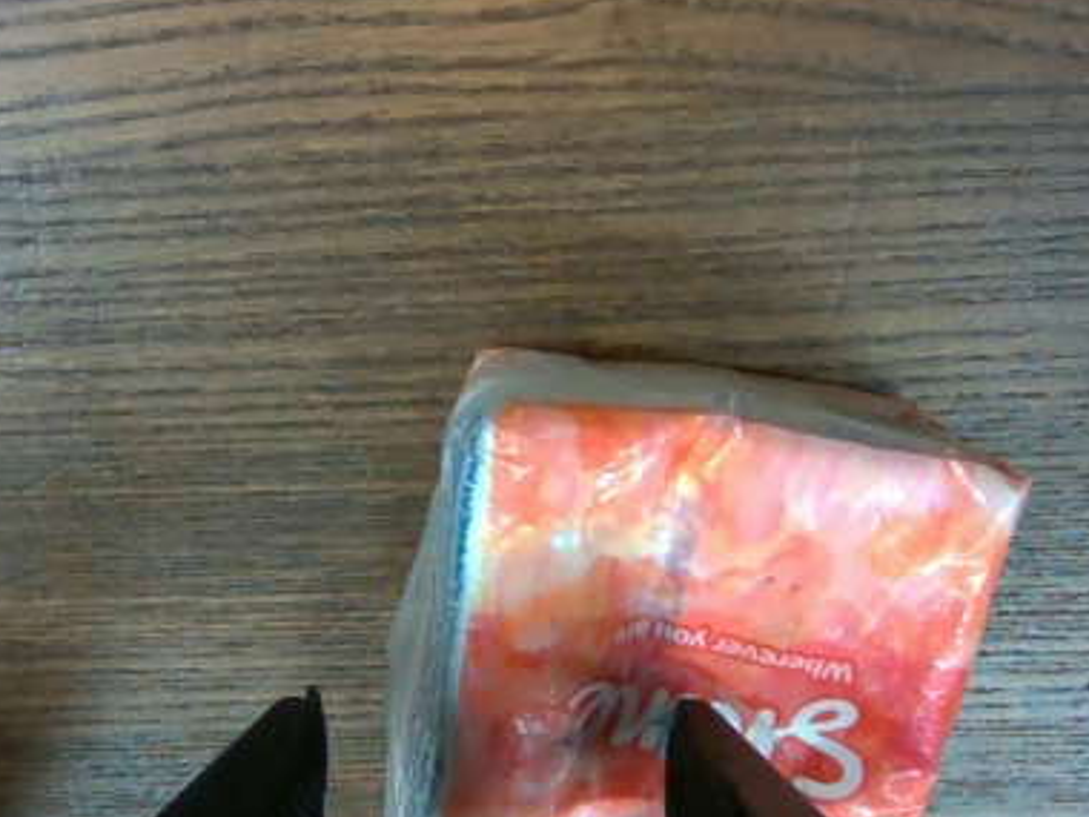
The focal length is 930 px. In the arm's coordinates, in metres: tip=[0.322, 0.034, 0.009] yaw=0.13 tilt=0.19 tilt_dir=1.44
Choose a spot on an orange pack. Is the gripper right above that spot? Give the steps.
Orange pack: at (717, 537)
Going straight down, the gripper lands at: (493, 743)
Error right in the picture ≈ 0.021 m
Error up in the picture ≈ 0.023 m
Picture right, in the arm's axes = (cos(yaw), sin(yaw)) = (cos(0.13), sin(0.13)) = (0.992, 0.130)
Picture up, in the arm's axes = (-sin(yaw), cos(yaw)) = (-0.130, 0.992)
Move = error right × picture right + error up × picture up = 0.021 × (0.992, 0.130) + 0.023 × (-0.130, 0.992) = (0.018, 0.026) m
New position = tip + move = (0.322, 0.034) + (0.018, 0.026) = (0.340, 0.060) m
Distance to move = √(0.018² + 0.026²) = 0.032 m
Lined up (within 0.02 m)? 0.032 ≥ 0.02, so no
